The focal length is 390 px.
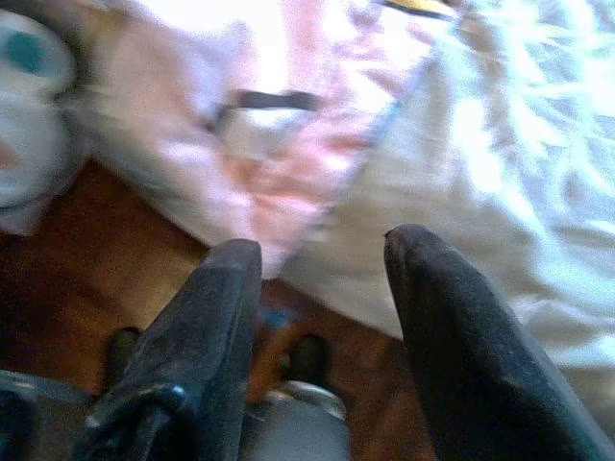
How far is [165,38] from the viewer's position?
0.718ft

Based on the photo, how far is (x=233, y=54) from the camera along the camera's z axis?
0.230m

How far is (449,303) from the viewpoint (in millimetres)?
66

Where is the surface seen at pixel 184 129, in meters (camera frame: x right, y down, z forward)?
(-0.076, -0.064, 0.245)

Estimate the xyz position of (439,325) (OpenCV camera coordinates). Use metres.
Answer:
(0.024, 0.017, 0.068)

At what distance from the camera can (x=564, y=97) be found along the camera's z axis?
0.260 m

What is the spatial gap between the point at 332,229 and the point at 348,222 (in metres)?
0.012

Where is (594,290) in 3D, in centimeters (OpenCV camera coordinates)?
(19.1, 4.0, 24.9)

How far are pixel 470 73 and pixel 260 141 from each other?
5.72 inches

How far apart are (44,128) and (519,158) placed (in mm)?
358

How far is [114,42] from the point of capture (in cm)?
21.9

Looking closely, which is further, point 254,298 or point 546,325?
point 546,325

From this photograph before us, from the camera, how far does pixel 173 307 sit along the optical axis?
0.065 meters

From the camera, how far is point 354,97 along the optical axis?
0.804 ft

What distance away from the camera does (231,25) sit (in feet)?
0.743

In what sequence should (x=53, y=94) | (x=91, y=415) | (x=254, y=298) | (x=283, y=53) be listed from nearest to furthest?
(x=91, y=415)
(x=254, y=298)
(x=283, y=53)
(x=53, y=94)

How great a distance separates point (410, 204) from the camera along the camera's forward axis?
0.256 metres

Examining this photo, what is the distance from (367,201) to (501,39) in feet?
0.468

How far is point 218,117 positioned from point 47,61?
0.123 m

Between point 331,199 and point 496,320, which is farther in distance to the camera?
point 331,199

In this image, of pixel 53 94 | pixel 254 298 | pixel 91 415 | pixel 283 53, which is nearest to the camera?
pixel 91 415

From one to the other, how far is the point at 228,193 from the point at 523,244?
0.197 metres

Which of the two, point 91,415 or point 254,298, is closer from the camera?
point 91,415
